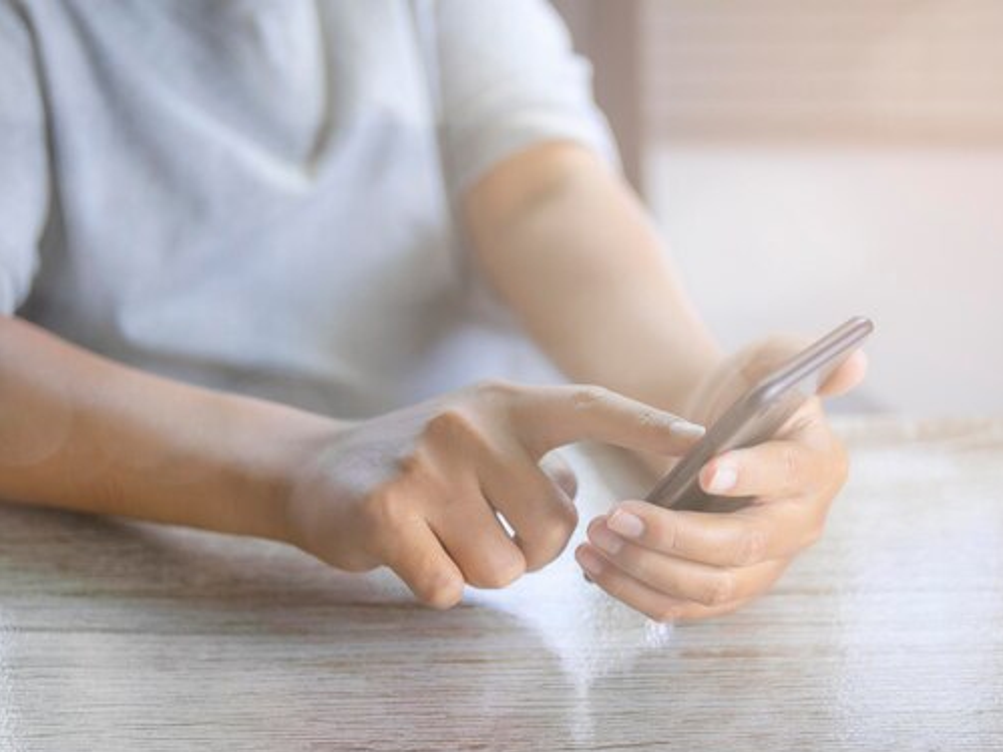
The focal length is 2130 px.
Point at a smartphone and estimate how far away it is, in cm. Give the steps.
Location: (758, 417)
Opposite edges: (658, 505), (865, 318)
Span in pixels = sqrt((865 - 658)**2 + (505 - 318)**2) = 279 px
Real span ~ 12.0 cm
Depth = focal length * real span / span in pixels = 2130 * 12.0 / 279 = 91.6 cm
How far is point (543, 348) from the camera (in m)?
1.296
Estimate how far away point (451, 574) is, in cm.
97.6
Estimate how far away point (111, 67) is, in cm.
117.2
